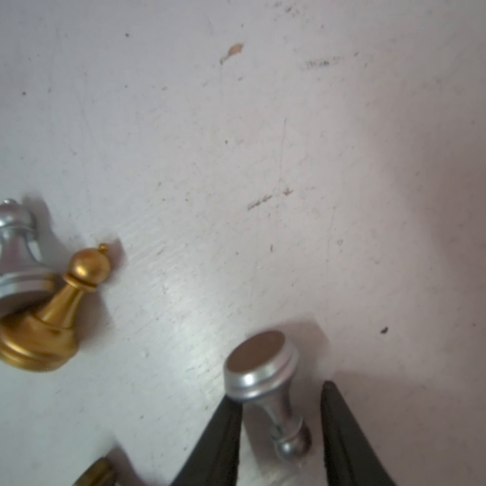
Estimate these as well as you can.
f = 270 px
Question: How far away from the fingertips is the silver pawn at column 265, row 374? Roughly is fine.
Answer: The distance separating the silver pawn at column 265, row 374 from the fingertips is 2 centimeters.

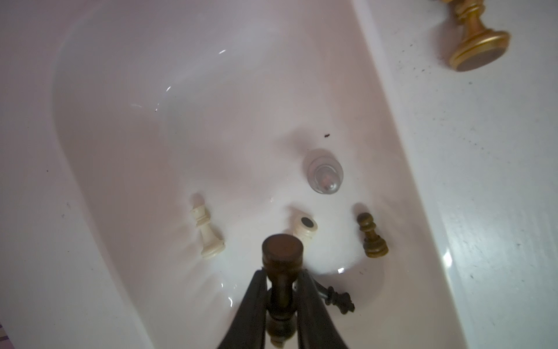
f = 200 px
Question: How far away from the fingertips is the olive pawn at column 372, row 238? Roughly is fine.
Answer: The distance separating the olive pawn at column 372, row 238 from the fingertips is 8 centimeters.

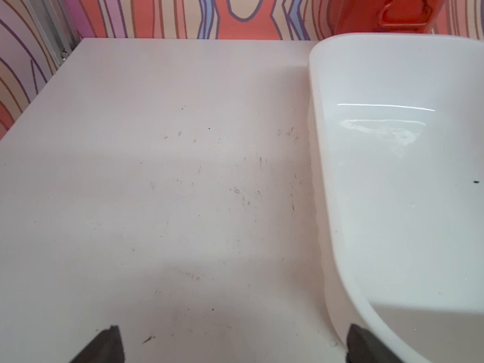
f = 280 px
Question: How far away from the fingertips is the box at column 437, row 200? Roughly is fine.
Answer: The distance separating the box at column 437, row 200 from the fingertips is 20 centimeters.

